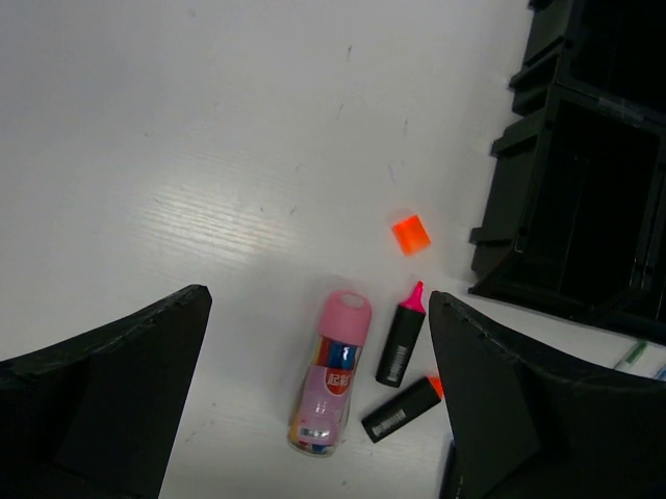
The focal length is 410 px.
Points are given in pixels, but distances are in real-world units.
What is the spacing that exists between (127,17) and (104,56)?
0.130ft

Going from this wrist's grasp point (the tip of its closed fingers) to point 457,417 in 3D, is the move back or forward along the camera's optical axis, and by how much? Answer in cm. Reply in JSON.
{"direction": "back", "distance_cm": 3.5}

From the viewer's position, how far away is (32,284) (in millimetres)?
329

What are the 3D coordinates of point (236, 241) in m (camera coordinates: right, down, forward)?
(-0.084, -0.010, 0.357)

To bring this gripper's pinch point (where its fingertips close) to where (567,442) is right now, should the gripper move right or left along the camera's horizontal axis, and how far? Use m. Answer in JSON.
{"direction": "right", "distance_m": 0.042}

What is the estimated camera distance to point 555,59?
33.5 centimetres

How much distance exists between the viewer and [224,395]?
1.158 feet

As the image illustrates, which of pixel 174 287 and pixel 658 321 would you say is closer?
pixel 174 287

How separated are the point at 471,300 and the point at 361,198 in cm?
14.6

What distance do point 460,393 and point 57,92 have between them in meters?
0.384

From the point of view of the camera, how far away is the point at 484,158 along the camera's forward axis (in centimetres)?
39.9

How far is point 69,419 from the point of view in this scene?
0.074m

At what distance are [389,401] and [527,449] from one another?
1.032 ft

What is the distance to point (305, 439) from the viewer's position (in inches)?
12.75

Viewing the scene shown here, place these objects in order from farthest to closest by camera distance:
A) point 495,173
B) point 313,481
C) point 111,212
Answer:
point 495,173 → point 313,481 → point 111,212

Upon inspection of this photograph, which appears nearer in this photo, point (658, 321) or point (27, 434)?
point (27, 434)

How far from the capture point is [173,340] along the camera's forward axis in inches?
4.73

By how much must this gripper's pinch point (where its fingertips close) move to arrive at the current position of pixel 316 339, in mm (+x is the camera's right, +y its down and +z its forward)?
(-8, 59, 208)

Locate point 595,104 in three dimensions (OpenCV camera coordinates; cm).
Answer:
(21.5, -12.2, 33.1)

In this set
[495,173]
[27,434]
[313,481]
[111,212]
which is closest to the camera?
[27,434]

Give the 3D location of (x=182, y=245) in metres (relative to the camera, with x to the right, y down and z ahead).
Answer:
(-0.129, -0.006, 0.349)

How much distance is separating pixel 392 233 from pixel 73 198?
10.86 inches

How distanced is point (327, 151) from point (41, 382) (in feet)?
1.079

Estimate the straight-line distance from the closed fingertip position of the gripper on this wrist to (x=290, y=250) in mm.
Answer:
219

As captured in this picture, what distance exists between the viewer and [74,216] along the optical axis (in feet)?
1.098

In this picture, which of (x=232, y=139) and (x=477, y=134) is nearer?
(x=232, y=139)

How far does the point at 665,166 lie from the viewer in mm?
342
